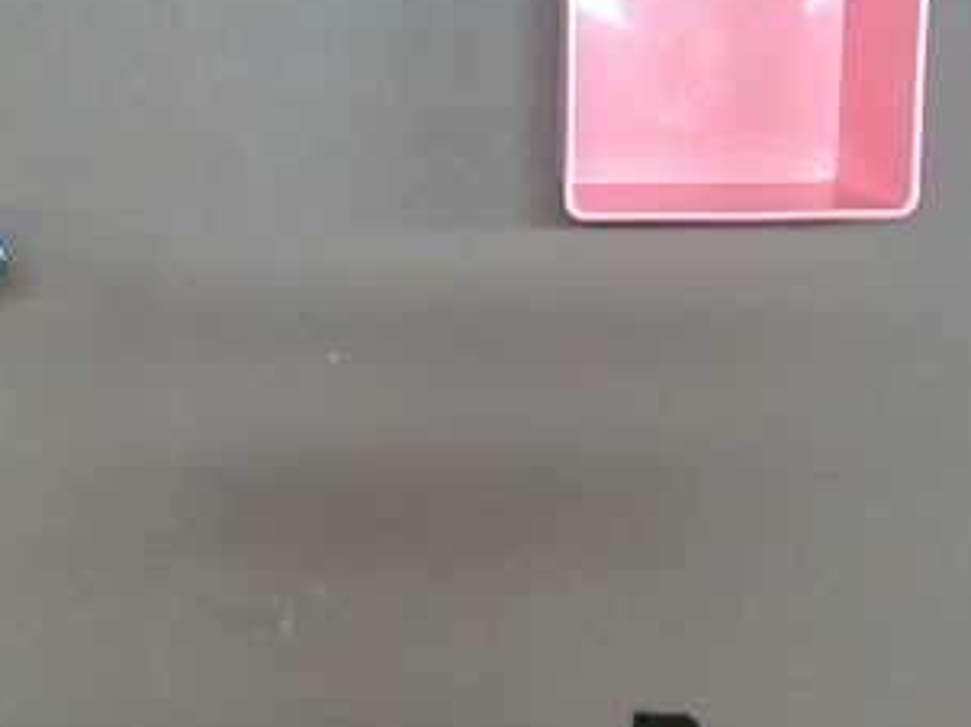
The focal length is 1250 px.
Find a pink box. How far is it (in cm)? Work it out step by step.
Location: (744, 82)
Endpoints: (564, 82), (924, 82)
Apparent span = 924 - 564 = 360 px
True span ≈ 15.1 cm
Distance from the camera = focal length · true span / apparent span = 1250 · 15.1 / 360 = 52.4 cm
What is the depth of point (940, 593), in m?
0.604
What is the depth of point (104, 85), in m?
0.570
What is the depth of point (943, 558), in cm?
60.1
